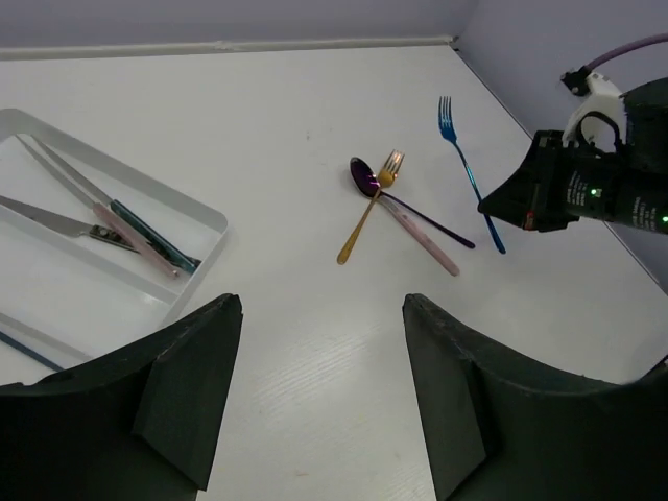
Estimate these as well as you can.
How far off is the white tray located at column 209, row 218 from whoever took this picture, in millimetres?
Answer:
446 millimetres from the camera.
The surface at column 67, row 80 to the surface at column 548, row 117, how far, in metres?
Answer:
Looks like 0.817 metres.
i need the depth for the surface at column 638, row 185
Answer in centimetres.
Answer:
33.0 centimetres from the camera.
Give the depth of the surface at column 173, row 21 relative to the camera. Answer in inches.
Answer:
Close to 23.4 inches.
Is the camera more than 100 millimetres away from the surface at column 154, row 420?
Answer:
No.
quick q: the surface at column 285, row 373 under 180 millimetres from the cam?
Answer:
No.
